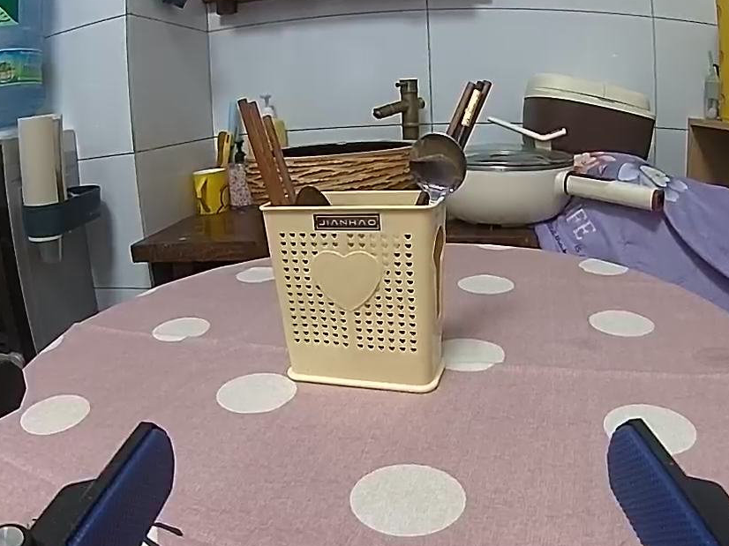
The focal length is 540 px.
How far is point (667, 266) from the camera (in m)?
0.81
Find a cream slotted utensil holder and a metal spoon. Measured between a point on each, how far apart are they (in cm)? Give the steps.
Cream slotted utensil holder: pixel (356, 265), depth ~ 41.9 cm
Metal spoon: pixel (435, 157), depth ~ 40.5 cm
Offset across the image ~ 10.1 cm
Depth offset = 41.9 - 40.5 = 1.4 cm
Distance = sqrt(offset across the image**2 + depth offset**2) = sqrt(10.1**2 + 1.4**2) = 10.2 cm
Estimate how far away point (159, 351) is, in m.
0.54
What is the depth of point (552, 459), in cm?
33.9
